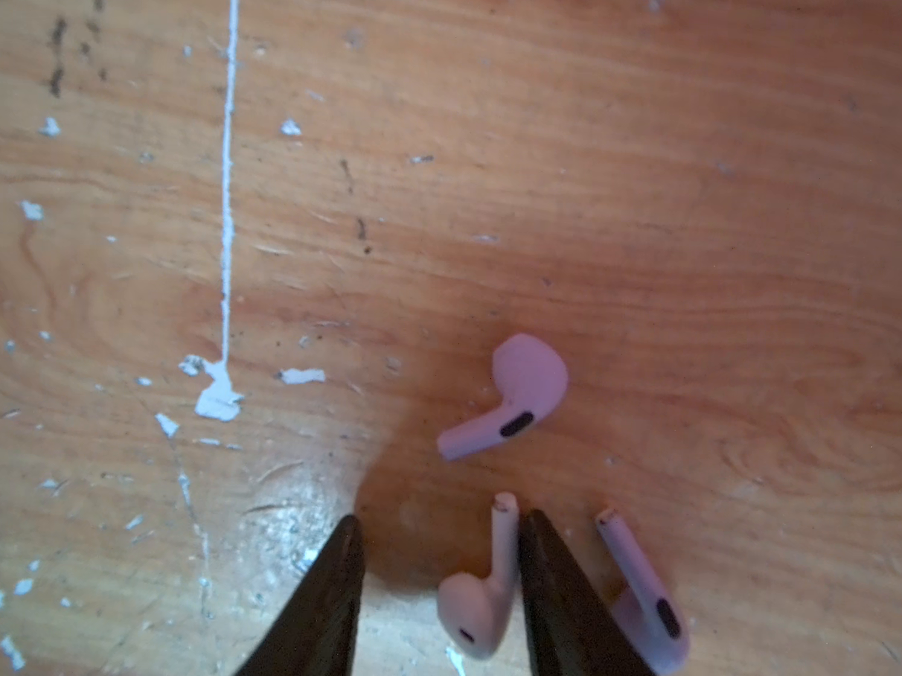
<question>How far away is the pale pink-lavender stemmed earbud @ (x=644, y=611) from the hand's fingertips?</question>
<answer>~1.8 inches</answer>
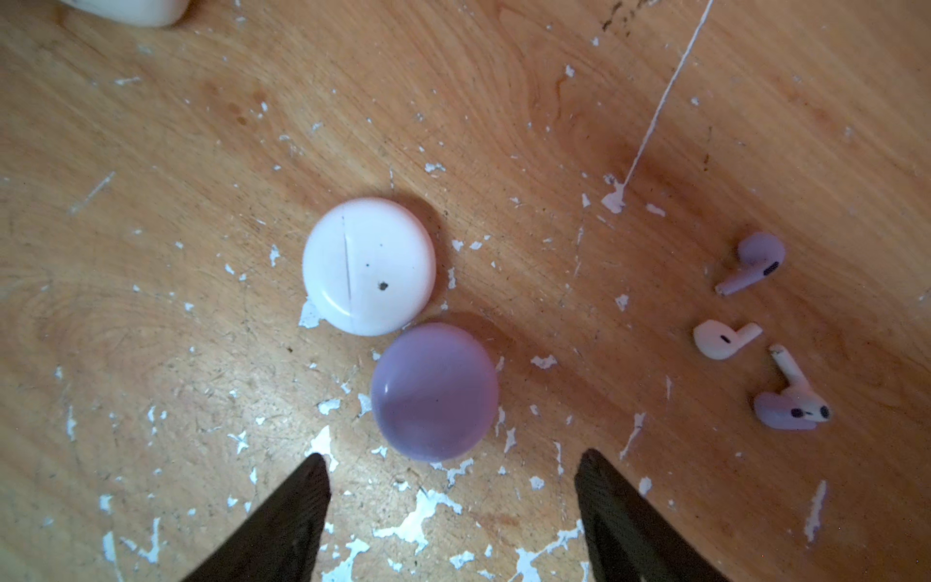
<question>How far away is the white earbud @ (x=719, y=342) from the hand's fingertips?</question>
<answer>~5.1 inches</answer>
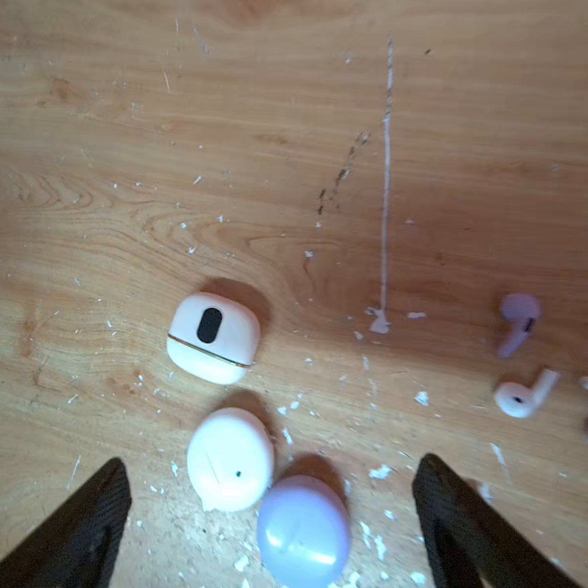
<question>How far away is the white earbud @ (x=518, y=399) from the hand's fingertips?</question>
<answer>~5.8 inches</answer>
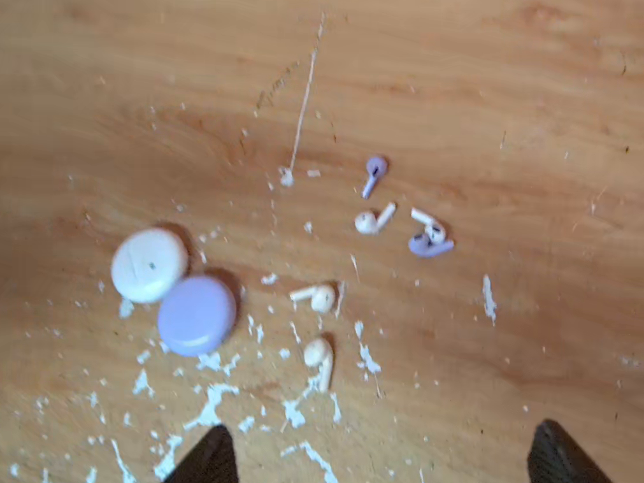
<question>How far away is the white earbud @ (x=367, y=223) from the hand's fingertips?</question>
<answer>~8.6 inches</answer>
